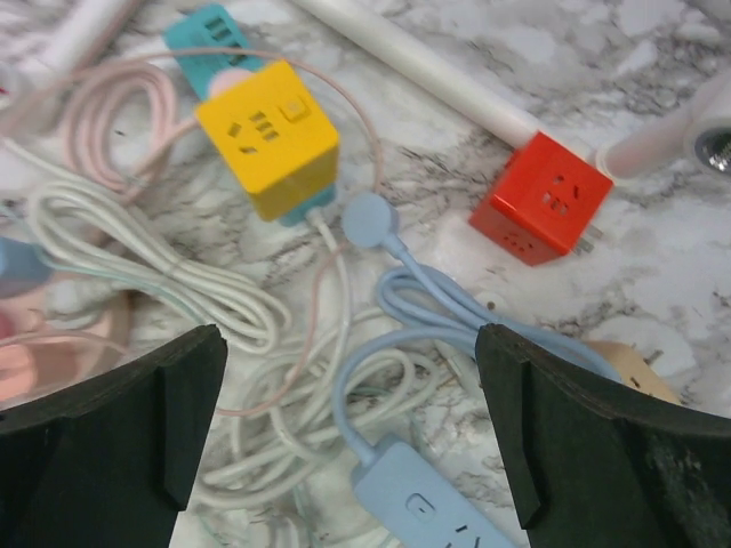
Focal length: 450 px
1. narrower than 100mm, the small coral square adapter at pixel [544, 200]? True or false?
true
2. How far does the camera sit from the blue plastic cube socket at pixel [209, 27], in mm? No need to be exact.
308
